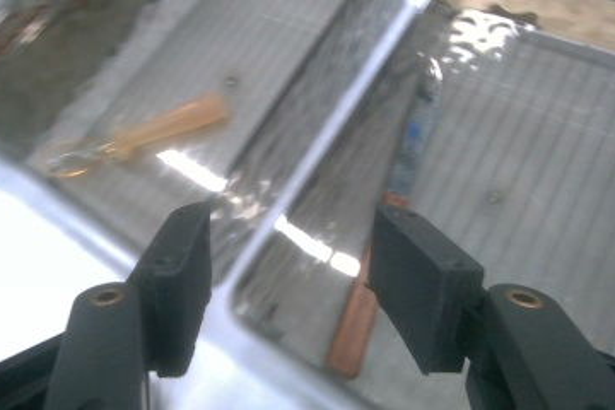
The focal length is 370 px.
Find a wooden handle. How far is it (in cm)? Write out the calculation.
Location: (204, 111)
Opposite edges: (115, 146), (224, 103)
Size in the image = √((224 - 115)² + (146 - 103)²) = 117 px
Physical size ≈ 8.0 cm
Distance from the camera = focal length × physical size / size in the image = 370 × 8.0 / 117 = 25.3 cm
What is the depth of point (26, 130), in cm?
27.9
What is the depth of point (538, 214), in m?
0.20
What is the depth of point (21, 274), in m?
0.24
